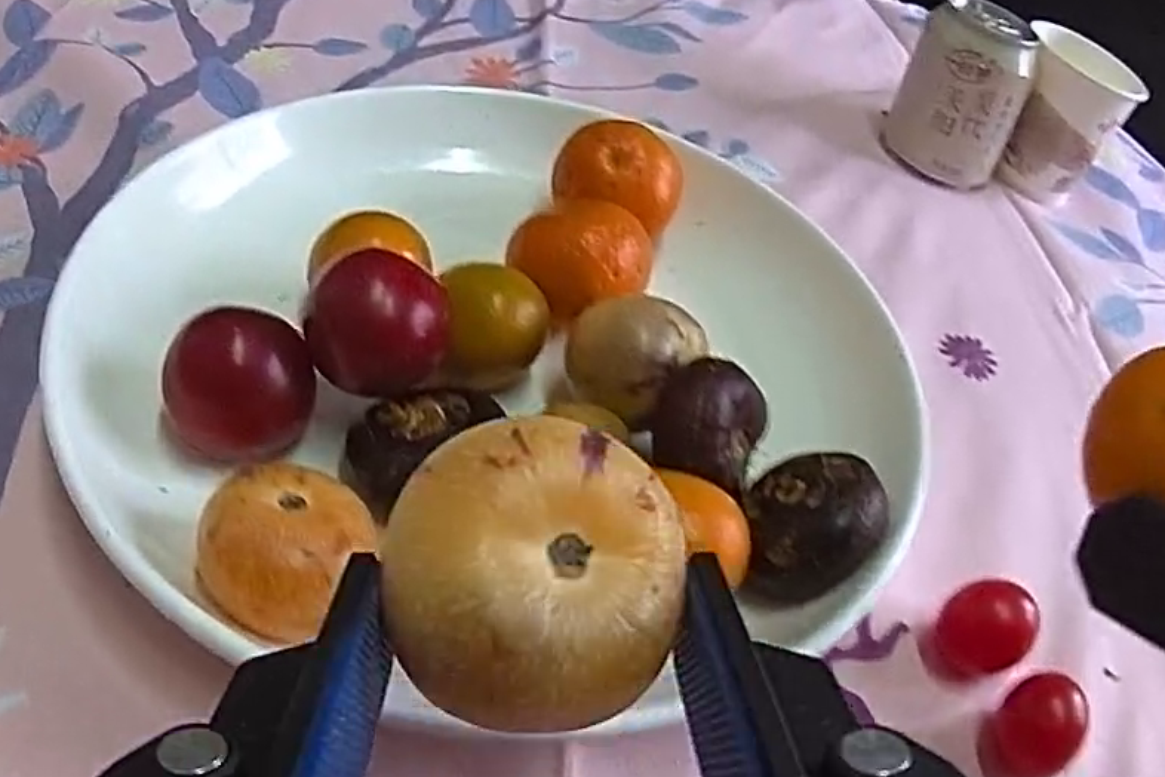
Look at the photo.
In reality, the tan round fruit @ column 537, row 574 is 0.038 m wide.
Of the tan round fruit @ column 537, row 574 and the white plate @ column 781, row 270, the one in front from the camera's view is the tan round fruit.
